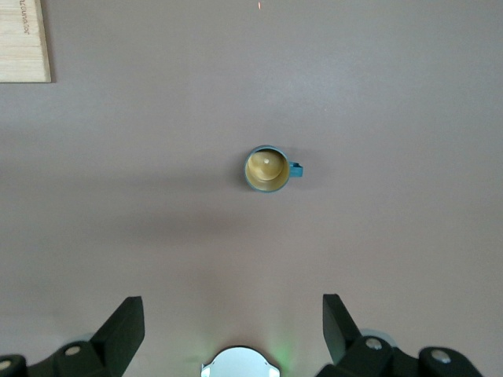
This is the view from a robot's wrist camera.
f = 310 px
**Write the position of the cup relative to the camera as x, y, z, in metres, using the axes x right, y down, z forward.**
(0.034, -0.042, 0.627)

